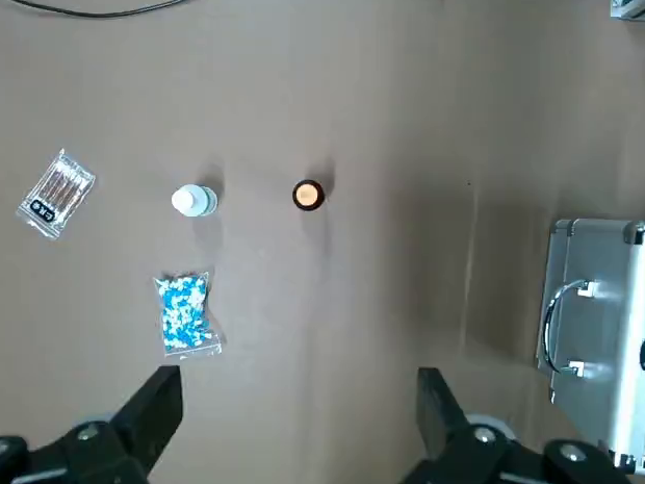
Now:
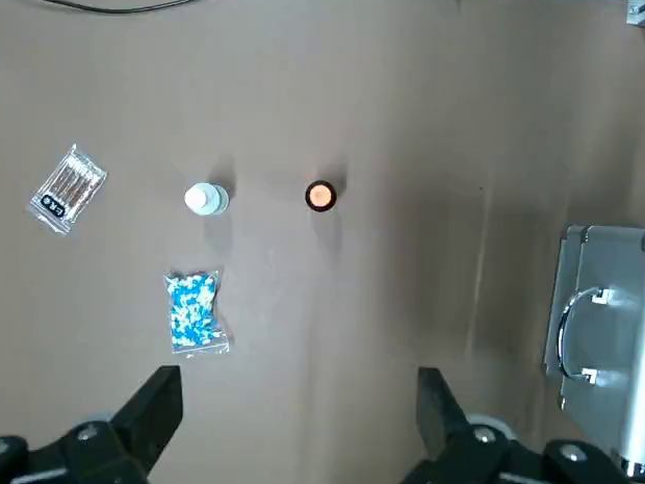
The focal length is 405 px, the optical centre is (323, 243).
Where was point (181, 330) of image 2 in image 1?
[173, 332]
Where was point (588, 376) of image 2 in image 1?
[575, 368]
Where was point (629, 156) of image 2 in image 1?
[616, 149]
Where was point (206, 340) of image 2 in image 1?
[198, 342]
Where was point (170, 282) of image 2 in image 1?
[160, 284]
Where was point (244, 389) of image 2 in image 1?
[238, 390]
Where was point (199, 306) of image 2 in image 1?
[190, 308]
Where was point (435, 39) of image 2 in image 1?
[419, 36]
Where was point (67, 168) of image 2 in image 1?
[55, 172]
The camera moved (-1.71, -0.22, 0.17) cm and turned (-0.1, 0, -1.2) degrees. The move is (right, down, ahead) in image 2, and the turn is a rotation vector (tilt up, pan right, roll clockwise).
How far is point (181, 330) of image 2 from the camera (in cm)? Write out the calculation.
Same point in image 1: (173, 332)
Lens distortion: small
Corrected for the turn = (173, 332) rotated by (0.1, 0, 1.2) degrees = (171, 328)
Parallax in x = 171 − 181 = -10 px
Pixels from centre = 171 − 323 = -152 px
Depth = (focal length × move right − pixels from centre × move ahead) / parallax = (405 × (-1.71) − (-152) × 0.17) / (-10) = (-692.55 − (-25.84)) / (-10) = -666.71 / (-10) = 66.7 cm
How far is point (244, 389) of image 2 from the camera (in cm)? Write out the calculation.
Same point in image 1: (238, 390)
Lens distortion: small
Corrected for the turn = (238, 390) rotated by (0.1, 0, 1.2) degrees = (235, 387)
Parallax in x = 235 − 244 = -9 px, too small to triangulate
Depth by eye ≈ 67.0 cm
